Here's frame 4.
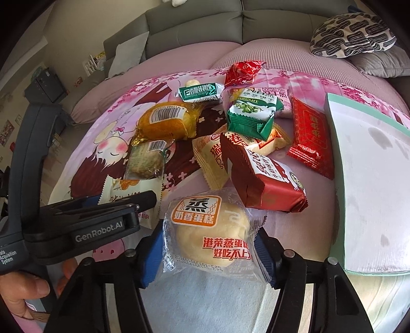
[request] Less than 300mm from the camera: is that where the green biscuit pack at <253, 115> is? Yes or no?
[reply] yes
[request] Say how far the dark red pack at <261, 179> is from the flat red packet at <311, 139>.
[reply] It comes to 106mm.
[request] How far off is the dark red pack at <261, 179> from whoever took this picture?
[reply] Looks like 87mm.
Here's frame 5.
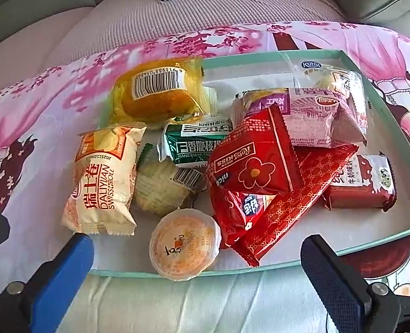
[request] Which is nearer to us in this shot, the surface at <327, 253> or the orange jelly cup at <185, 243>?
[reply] The surface at <327, 253> is nearer.
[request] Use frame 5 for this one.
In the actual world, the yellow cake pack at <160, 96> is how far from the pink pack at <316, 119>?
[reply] Best guess: 129mm.
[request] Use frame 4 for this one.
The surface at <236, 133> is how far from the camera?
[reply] Estimated at 147mm.
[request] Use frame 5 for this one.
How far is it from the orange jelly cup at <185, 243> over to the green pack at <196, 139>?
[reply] Straight line: 77mm.
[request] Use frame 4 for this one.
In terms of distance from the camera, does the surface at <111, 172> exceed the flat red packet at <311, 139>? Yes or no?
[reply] yes
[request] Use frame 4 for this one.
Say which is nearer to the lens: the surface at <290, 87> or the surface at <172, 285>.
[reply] The surface at <172, 285> is closer.
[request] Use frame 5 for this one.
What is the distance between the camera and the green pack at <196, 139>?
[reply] I'd estimate 188mm.
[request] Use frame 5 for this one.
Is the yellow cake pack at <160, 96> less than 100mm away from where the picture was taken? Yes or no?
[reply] no
